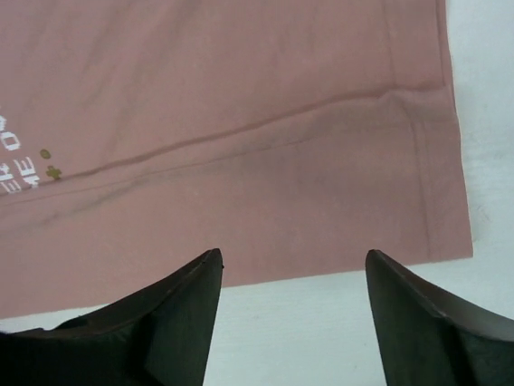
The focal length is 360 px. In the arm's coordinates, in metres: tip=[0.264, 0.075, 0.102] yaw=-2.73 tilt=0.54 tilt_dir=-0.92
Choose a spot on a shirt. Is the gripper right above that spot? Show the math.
Shirt: pixel (227, 110)
Going straight down, the gripper lands at: (315, 192)
Gap right in the image ~ -0.055 m
Gap up in the image ~ 0.051 m
Image right, in the arm's axes = (cos(yaw), sin(yaw)) = (cos(-2.73), sin(-2.73)) = (-0.916, -0.400)
Image up, in the arm's axes = (-sin(yaw), cos(yaw)) = (0.400, -0.916)
Move = gap right * image right + gap up * image up = -0.055 * (-0.916, -0.400) + 0.051 * (0.400, -0.916) = (0.071, -0.025) m
New position = tip + move = (0.264, 0.075) + (0.071, -0.025) = (0.335, 0.050) m
Length of the move = sqrt(0.071**2 + (-0.025)**2) = 0.075 m
Lined up (within 0.02 m)? 0.075 >= 0.02, so no
